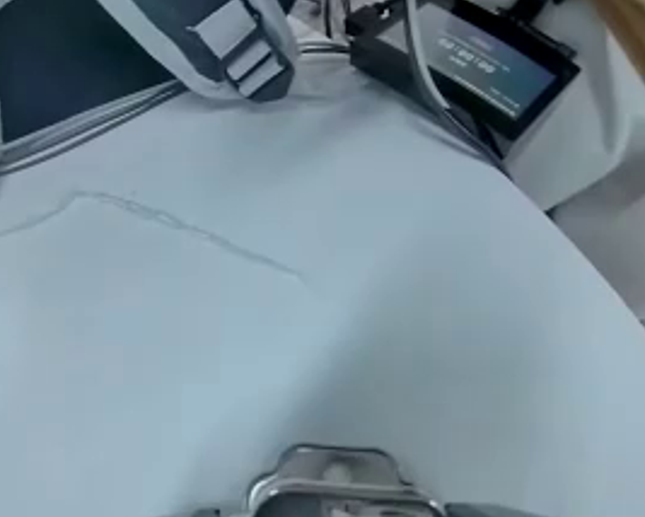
### For this image, determine the depth of point 593,85. Report lengths in centimeters.
About 21.2 cm.

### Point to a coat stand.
Not in view.

### which of point 167,146 and point 365,378 does the camera see from farther away
Point 167,146.

### What depth does the camera see the white table at 170,334 at? Report lengths in centimeters.
About 13.3 cm.

